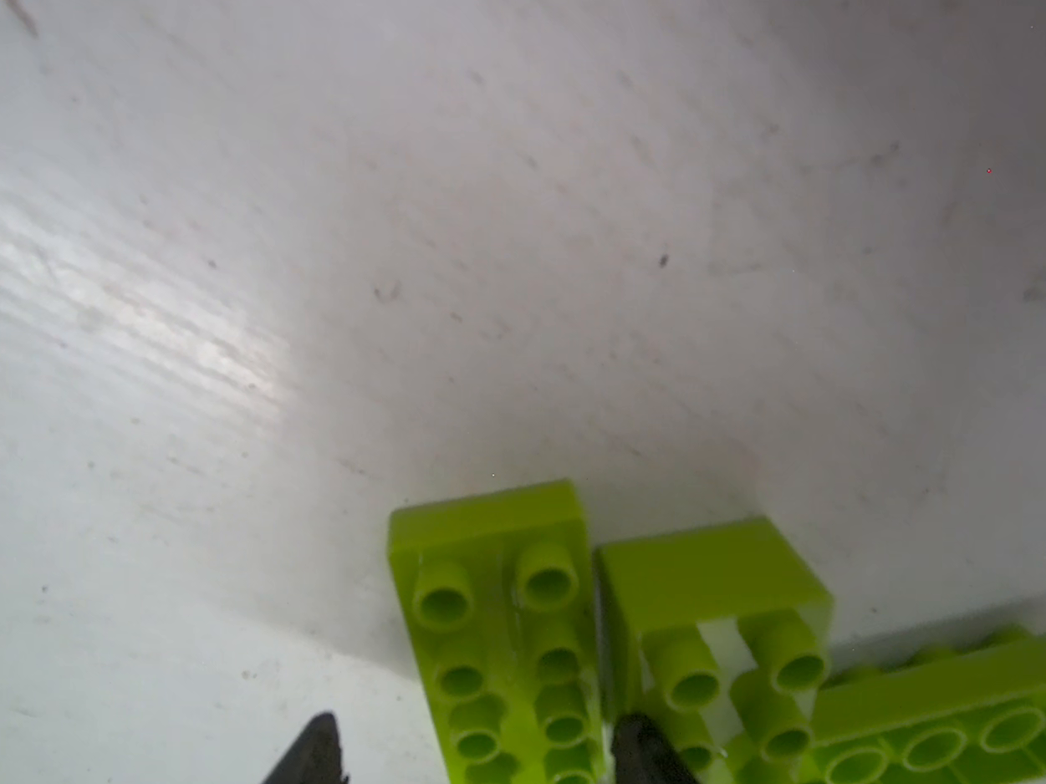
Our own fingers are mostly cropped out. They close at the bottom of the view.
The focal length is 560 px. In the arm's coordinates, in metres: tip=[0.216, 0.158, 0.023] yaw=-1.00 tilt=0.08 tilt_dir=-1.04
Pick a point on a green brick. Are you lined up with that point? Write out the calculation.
Green brick: at (976, 721)
Going straight down, the gripper lands at: (462, 717)
Offset right in the image ~ 0.102 m
Offset up in the image ~ -0.011 m
Image right, in the arm's axes = (cos(yaw), sin(yaw)) = (cos(-1.00), sin(-1.00)) = (0.540, -0.841)
Image up, in the arm's axes = (-sin(yaw), cos(yaw)) = (0.841, 0.540)
Move = offset right * image right + offset up * image up = 0.102 * (0.540, -0.841) + (-0.011) * (0.841, 0.540) = (0.046, -0.092) m
Goal = tip + move = (0.216, 0.158) + (0.046, -0.092) = (0.262, 0.066) m
Distance to move = sqrt(0.046**2 + (-0.092)**2) = 0.103 m
Lined up (within 0.02 m)? 0.103 >= 0.02, so no
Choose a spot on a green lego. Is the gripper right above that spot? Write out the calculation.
Green lego: at (486, 557)
Going straight down, the gripper lands at: (462, 717)
Offset right in the image ~ 0.003 m
Offset up in the image ~ 0.031 m
Image right, in the arm's axes = (cos(yaw), sin(yaw)) = (cos(-1.00), sin(-1.00)) = (0.540, -0.841)
Image up, in the arm's axes = (-sin(yaw), cos(yaw)) = (0.841, 0.540)
Move = offset right * image right + offset up * image up = 0.003 * (0.540, -0.841) + 0.031 * (0.841, 0.540) = (0.028, 0.014) m
Goal = tip + move = (0.216, 0.158) + (0.028, 0.014) = (0.244, 0.172) m
Distance to move = sqrt(0.028**2 + 0.014**2) = 0.031 m
Lined up (within 0.02 m)? 0.031 >= 0.02, so no
